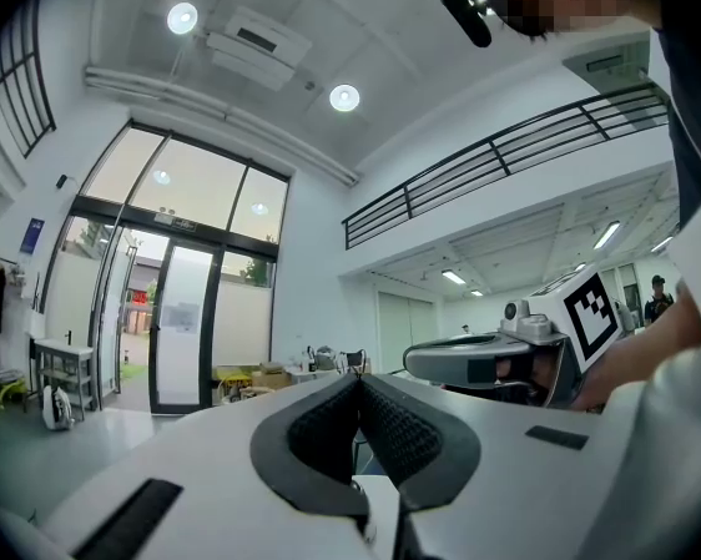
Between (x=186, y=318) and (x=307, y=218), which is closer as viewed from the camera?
(x=186, y=318)

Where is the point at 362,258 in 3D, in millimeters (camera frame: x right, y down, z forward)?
(245, -443, 3875)

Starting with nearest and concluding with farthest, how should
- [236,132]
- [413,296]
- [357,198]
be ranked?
[236,132] → [357,198] → [413,296]

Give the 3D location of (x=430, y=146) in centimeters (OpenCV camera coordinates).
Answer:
(167.9, -284.9, 331.6)

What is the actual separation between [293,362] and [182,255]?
2.566 meters

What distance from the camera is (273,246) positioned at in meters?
3.651

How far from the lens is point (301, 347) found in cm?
337.3

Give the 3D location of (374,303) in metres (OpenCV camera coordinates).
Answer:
(0.650, 0.636, 4.965)

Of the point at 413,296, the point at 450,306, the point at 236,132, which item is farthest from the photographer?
the point at 450,306

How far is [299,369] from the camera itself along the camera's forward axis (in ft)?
8.424

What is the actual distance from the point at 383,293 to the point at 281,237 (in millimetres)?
3181

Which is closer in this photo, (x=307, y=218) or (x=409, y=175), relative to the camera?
(x=409, y=175)

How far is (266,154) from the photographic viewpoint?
359.2 cm

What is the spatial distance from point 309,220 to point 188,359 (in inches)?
139.86

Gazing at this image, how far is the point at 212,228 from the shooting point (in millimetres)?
2886

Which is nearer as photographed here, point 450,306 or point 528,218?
point 528,218

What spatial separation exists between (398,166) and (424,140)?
0.849 meters

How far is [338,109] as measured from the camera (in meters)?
3.092

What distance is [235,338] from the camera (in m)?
2.841

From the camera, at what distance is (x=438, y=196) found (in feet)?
9.637

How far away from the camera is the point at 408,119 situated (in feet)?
11.889

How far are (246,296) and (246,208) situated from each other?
1.809 m

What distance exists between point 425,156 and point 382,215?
1.592 metres
